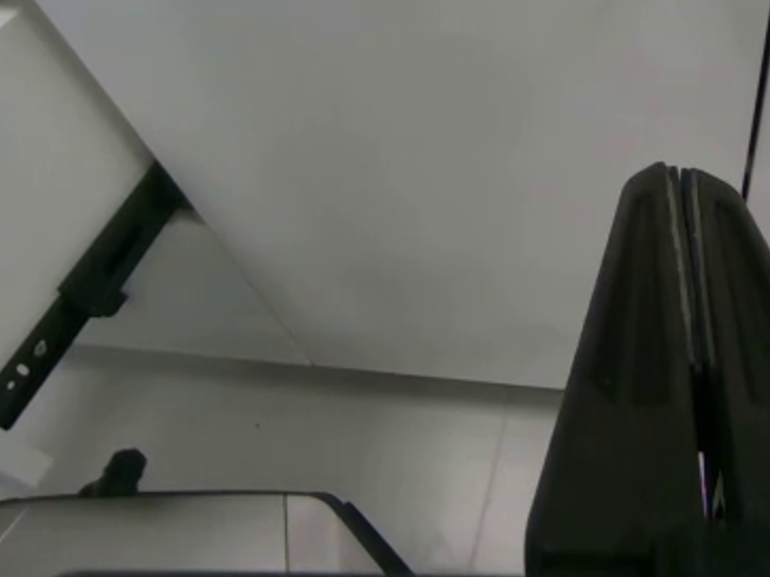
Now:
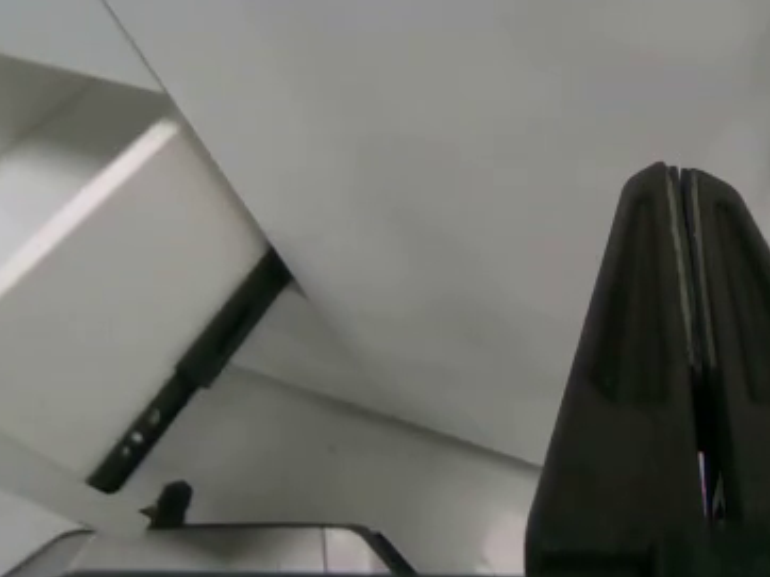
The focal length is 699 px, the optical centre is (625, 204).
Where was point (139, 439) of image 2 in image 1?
[25, 372]
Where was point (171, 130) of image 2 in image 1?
[12, 16]
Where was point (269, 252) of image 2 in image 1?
[152, 167]
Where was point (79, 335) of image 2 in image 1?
out of view
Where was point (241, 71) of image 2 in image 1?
out of view
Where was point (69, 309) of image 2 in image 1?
out of view
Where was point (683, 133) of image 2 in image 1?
out of view
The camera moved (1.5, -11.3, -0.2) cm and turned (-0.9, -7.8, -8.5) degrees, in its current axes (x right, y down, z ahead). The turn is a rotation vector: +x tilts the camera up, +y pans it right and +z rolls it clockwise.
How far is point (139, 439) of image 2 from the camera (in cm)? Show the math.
Same point in image 1: (25, 372)
Lens distortion: small
With the camera's turn undone = (25, 372) rotated by (0.9, 7.8, 8.5) degrees = (160, 270)
Shift in y = 270 - 439 = -169 px
Pixels from centre = 270 - 204 = 66 px
Depth = (focal length * move down - pixels from centre * move ahead) / shift = (699 * (-11.3) - 66 * (-0.2)) / (-169) = (-7898.7 - (-13.2)) / (-169) = -7885.5 / (-169) = 46.7 cm
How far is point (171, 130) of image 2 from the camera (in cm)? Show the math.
Same point in image 1: (12, 16)
Lens distortion: small
With the camera's turn undone = (12, 16) rotated by (0.9, 7.8, 8.5) degrees = (191, -51)
Shift in y = -51 - 130 = -181 px
Pixels from centre = -51 - 204 = -255 px
Depth = (focal length * move down - pixels from centre * move ahead) / shift = (699 * (-11.3) - (-255) * (-0.2)) / (-181) = (-7898.7 - 51) / (-181) = -7949.7 / (-181) = 43.9 cm
